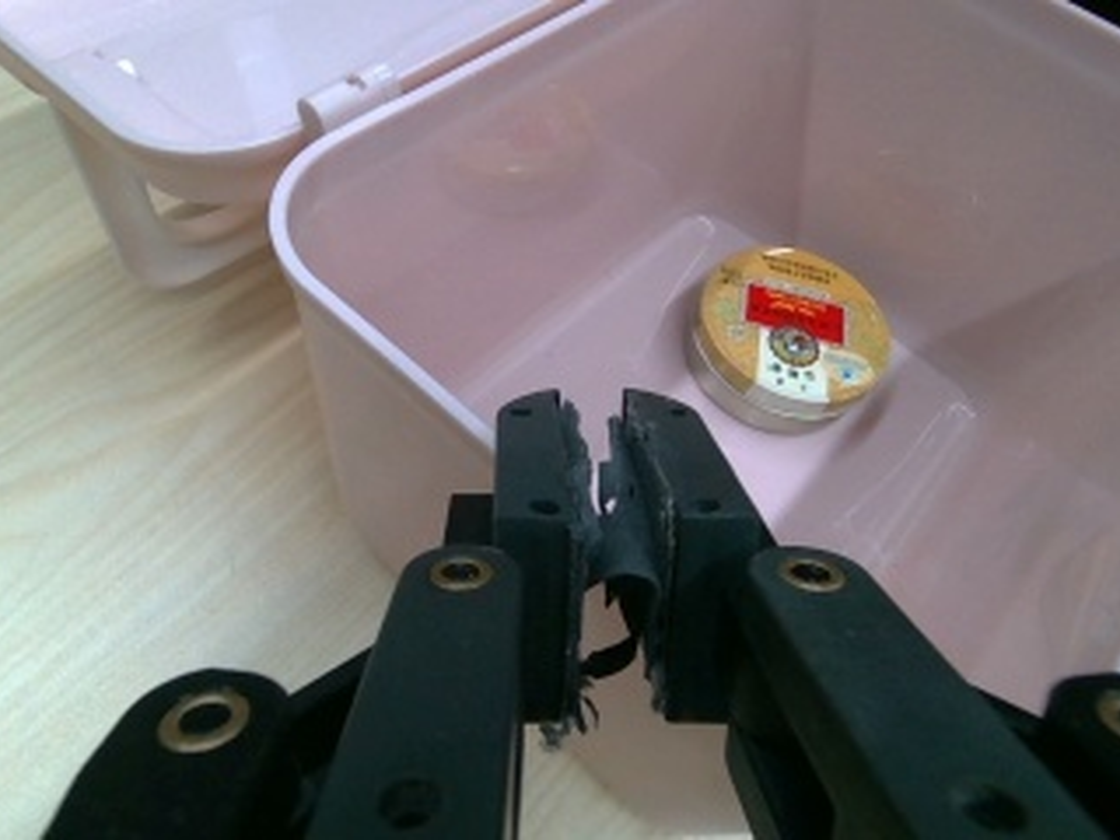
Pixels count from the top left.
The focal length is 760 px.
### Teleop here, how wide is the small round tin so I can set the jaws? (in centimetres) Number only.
6.7

